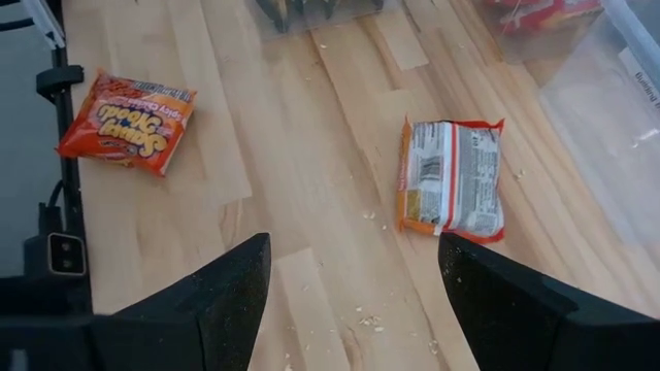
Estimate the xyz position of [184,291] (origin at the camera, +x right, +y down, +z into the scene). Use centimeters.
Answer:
(-2.8, 2.1, 6.6)

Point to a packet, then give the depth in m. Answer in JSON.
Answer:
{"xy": [452, 177], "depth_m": 0.359}

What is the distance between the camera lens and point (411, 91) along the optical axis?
44.2cm

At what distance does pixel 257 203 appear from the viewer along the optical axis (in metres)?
0.394

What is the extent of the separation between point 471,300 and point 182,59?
49.4 centimetres

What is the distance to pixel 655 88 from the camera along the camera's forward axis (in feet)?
0.920

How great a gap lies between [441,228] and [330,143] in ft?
0.541

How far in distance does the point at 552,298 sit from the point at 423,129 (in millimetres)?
341

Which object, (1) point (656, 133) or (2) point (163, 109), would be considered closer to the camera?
(1) point (656, 133)

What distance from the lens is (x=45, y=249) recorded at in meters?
0.325

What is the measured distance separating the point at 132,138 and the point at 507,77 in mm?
475

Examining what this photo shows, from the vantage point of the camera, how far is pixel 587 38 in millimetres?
337

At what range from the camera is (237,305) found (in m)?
0.075

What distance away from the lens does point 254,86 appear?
1.470ft

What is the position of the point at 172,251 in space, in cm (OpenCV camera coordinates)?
(-17.4, 7.3, 37.6)

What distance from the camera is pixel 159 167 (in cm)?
37.9

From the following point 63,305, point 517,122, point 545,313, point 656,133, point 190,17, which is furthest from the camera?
point 190,17

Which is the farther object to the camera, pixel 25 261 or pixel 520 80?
pixel 520 80
